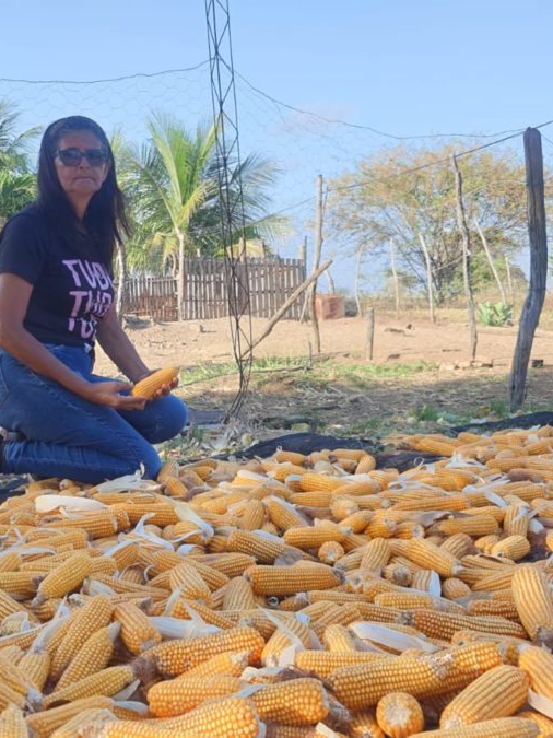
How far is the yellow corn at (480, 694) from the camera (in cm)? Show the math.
Endpoints: (441, 712), (528, 694)
Physical span ≈ 14.8 cm
Span in the image = √((528 − 441)² + (712 − 694)²) = 89 px
Focal length ≈ 860 px
Distance = focal length × physical span / span in the image = 860 × 14.8 / 89 = 143.0 cm
